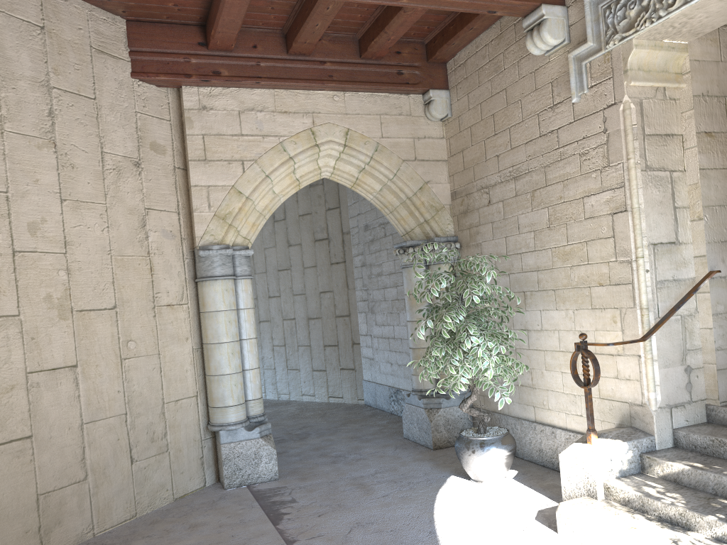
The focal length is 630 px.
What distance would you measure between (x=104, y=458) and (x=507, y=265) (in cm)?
302

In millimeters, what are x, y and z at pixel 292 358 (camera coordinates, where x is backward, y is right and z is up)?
(-8489, -963, -769)

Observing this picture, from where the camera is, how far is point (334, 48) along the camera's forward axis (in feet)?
15.9

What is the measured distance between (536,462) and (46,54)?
4127 mm

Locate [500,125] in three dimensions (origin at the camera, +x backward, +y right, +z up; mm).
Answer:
(-4558, 991, 1275)

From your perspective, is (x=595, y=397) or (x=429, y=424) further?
(x=429, y=424)

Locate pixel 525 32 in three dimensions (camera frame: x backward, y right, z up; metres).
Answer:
(-4.20, 1.08, 1.79)

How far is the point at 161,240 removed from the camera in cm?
444

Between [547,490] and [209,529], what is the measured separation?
2.06 m

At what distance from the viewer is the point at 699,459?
3219 mm

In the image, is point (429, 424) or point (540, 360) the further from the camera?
point (429, 424)

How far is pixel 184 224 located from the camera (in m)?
4.66

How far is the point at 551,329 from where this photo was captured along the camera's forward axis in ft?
13.8

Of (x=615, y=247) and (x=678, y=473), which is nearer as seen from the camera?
(x=678, y=473)

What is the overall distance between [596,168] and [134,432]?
3320 mm

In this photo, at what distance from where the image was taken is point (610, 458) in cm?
334

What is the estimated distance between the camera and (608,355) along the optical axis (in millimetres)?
3726

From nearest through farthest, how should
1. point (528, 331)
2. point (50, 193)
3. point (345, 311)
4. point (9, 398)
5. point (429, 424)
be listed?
point (9, 398) → point (50, 193) → point (528, 331) → point (429, 424) → point (345, 311)

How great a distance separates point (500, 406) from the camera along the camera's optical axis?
3.75 meters

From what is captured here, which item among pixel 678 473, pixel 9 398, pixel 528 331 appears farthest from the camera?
pixel 528 331

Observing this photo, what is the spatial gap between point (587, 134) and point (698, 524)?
2206 millimetres

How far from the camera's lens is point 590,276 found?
3815 mm

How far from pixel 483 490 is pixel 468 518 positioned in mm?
490
